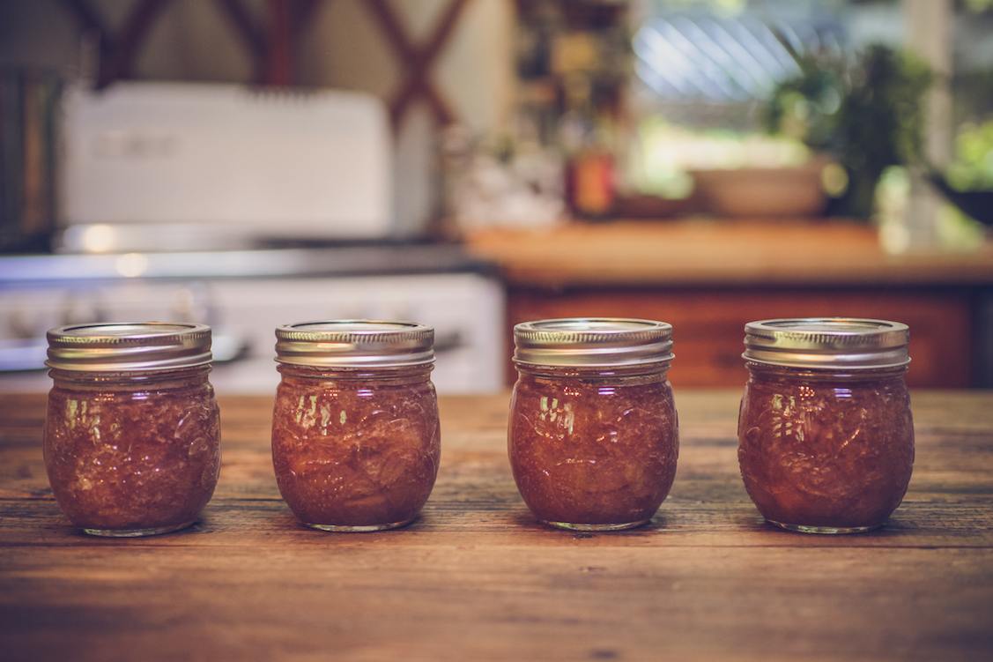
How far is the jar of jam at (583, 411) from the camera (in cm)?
52.3
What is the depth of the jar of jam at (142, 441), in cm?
51.8
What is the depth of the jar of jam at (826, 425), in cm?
51.1
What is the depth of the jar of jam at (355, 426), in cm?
52.3
